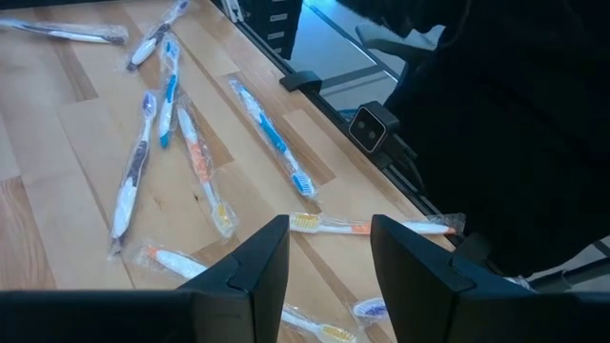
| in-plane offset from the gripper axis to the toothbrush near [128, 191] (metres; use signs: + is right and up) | (-0.17, -0.05) |
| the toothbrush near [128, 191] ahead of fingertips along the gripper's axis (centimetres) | 16 |
